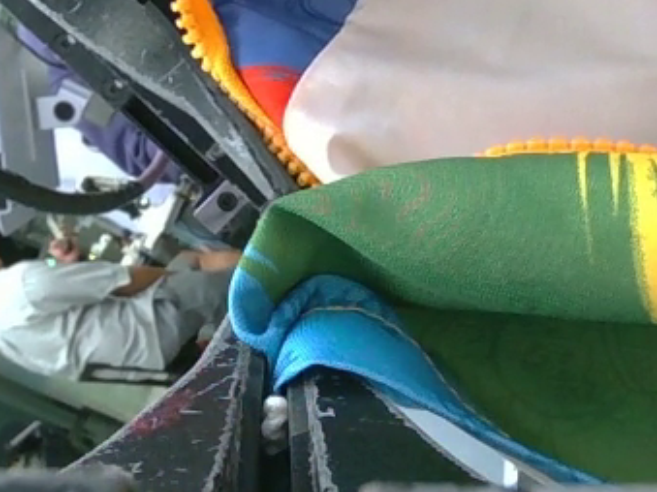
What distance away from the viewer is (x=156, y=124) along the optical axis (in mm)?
245

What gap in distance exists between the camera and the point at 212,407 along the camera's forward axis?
9.4 cm

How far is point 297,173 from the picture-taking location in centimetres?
17.8

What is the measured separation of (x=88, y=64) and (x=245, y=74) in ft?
0.232

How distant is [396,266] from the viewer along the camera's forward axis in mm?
133

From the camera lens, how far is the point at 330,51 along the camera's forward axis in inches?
7.09

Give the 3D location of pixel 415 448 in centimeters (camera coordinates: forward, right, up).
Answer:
(8.6, 0.9, -2.0)

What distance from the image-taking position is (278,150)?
0.177 metres

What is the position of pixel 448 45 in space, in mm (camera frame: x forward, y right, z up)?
(182, 26, 44)

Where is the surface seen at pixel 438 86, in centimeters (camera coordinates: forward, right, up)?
(17.9, 2.4, 3.4)

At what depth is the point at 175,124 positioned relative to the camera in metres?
0.231

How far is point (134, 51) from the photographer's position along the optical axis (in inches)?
7.85

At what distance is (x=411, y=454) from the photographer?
84 millimetres

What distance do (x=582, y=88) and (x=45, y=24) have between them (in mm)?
142
